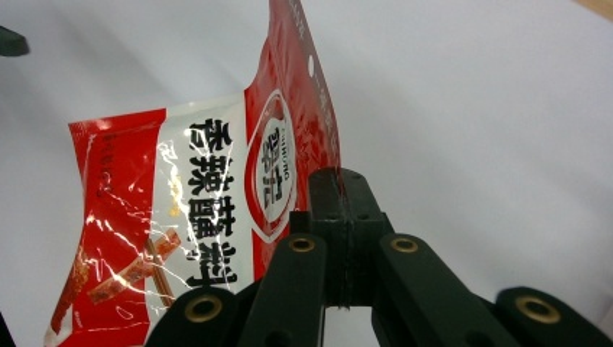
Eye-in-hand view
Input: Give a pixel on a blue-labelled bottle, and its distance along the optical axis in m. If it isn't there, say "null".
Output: null
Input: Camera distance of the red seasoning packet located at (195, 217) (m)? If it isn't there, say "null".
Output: 0.19
